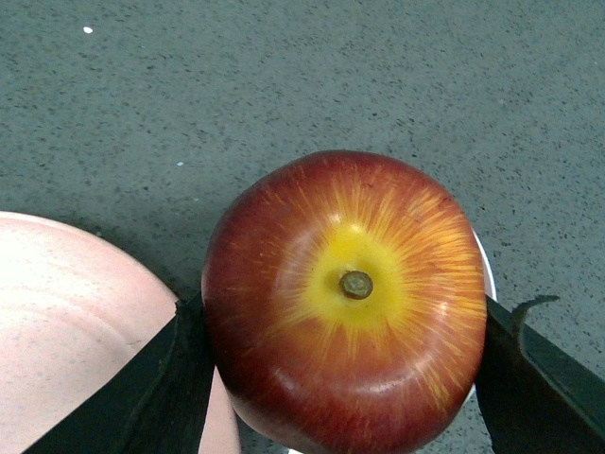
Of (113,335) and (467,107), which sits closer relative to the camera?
(113,335)

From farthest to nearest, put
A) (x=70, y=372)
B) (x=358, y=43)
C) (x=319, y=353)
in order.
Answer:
(x=358, y=43) → (x=70, y=372) → (x=319, y=353)

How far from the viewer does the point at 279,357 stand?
7.7cm

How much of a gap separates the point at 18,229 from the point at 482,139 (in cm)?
25.8

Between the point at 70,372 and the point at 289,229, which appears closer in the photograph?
the point at 289,229

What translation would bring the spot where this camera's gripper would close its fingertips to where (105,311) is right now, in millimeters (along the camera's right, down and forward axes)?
(-99, 17, 67)

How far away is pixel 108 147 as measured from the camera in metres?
0.205

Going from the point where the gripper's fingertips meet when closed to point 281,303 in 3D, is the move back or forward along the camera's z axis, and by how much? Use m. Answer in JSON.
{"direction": "back", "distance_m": 0.023}

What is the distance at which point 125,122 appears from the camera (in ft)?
0.695

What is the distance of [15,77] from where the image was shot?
0.211 m

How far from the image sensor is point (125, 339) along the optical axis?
16.7cm

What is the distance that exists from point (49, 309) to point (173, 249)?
0.195 ft

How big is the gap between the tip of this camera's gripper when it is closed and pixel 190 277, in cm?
10.7

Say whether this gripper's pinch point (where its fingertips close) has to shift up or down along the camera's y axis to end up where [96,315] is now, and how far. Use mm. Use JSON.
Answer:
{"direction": "down", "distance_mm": 19}

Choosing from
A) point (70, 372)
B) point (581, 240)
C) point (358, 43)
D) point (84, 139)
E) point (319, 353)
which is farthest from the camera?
point (358, 43)

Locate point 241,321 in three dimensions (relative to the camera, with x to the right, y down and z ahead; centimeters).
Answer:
(-1.3, 1.9, 8.0)

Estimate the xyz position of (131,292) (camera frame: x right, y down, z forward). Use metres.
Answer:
(-0.073, 0.026, 0.161)

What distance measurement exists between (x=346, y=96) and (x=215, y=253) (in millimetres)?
183

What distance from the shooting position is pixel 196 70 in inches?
9.13

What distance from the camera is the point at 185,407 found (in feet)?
0.252

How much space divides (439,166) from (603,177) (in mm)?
118

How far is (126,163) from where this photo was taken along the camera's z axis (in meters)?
0.203

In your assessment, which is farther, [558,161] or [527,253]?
[558,161]

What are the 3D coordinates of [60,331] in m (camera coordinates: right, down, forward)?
(-0.108, 0.044, 0.167)

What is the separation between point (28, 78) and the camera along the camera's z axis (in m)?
0.213

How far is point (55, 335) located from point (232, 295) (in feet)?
0.428

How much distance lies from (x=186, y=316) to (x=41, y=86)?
20.5 centimetres
